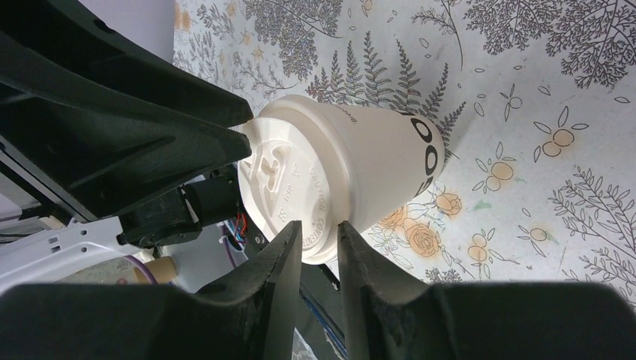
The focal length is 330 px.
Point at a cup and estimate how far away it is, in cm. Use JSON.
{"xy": [345, 160], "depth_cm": 14.6}
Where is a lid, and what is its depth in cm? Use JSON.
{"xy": [283, 185], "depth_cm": 16.8}
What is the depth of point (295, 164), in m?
0.155
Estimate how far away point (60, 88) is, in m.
0.118
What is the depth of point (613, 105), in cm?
15.7
